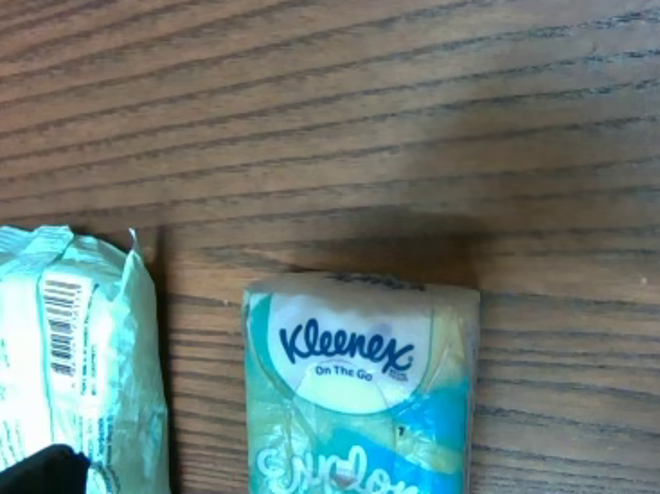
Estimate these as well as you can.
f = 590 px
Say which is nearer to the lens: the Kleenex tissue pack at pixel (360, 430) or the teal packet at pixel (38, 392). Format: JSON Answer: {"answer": "Kleenex tissue pack"}
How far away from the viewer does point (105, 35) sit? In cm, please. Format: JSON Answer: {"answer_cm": 16.7}
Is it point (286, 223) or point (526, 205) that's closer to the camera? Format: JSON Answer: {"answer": "point (526, 205)"}
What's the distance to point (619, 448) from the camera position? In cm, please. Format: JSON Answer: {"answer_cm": 13.4}
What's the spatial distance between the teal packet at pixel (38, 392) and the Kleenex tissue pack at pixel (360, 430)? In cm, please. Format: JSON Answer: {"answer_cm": 9.3}
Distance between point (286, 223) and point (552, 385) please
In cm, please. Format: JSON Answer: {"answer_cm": 8.0}
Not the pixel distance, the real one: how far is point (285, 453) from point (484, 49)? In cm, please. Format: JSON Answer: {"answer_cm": 10.3}
